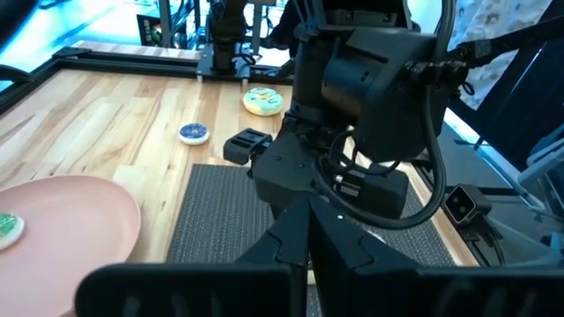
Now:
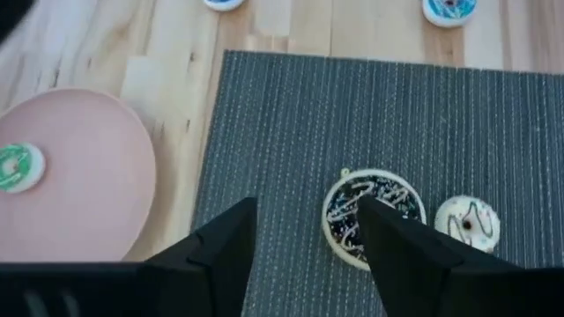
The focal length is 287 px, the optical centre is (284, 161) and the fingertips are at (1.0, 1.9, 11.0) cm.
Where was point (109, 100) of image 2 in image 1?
[106, 183]
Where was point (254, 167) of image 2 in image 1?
[216, 228]
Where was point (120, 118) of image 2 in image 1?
[111, 195]
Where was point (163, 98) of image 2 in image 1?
[145, 189]
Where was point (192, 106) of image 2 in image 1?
[167, 193]
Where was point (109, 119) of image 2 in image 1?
[100, 197]
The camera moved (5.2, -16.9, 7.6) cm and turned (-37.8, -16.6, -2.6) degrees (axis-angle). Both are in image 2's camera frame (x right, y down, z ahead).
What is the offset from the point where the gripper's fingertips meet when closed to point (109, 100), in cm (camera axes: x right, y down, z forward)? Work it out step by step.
In image 1: (106, 183)
Lens distortion: small
Without the rotation = (106, 183) rotated by (37.8, 16.6, 2.6) degrees = (190, -25)
Parallax in y = -25 - 100 = -125 px
Pixels from centre = -25 - 161 = -186 px
Depth = (focal length * move down - pixels from centre * move ahead) / parallax = (287 * (-16.9) - (-186) * 7.6) / (-125) = (-4850.3 - (-1413.6)) / (-125) = -3436.7 / (-125) = 27.5 cm
Right of the camera = (x - centre x) * depth / focal length = (109 - 284) * 27.5 / 287 = -16.8 cm
Down from the camera = (y - centre y) * depth / focal length = (100 - 161) * 27.5 / 287 = -5.8 cm
Offset = (right, down, depth) - fingertips = (-16.8, -5.8, 27.5) - (1.0, 1.9, 11.0) = (-17.8, -7.7, 16.5) cm
Between the fingers? no
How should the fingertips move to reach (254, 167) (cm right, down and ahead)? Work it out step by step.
In image 1: (216, 228)
Lens distortion: small
Without the rotation = (216, 228) rotated by (37.8, 16.6, 2.6) degrees = (303, 27)
Parallax in y = 27 - 167 = -140 px
Pixels from centre = 27 - 161 = -134 px
Depth = (focal length * move down - pixels from centre * move ahead) / parallax = (287 * (-16.9) - (-134) * 7.6) / (-140) = (-4850.3 - (-1018.4)) / (-140) = -3831.9 / (-140) = 27.4 cm
Right of the camera = (x - centre x) * depth / focal length = (254 - 284) * 27.4 / 287 = -2.9 cm
Down from the camera = (y - centre y) * depth / focal length = (167 - 161) * 27.4 / 287 = 0.6 cm
Offset = (right, down, depth) - fingertips = (-2.9, 0.6, 27.4) - (1.0, 1.9, 11.0) = (-3.9, -1.3, 16.4) cm
Between the fingers? no
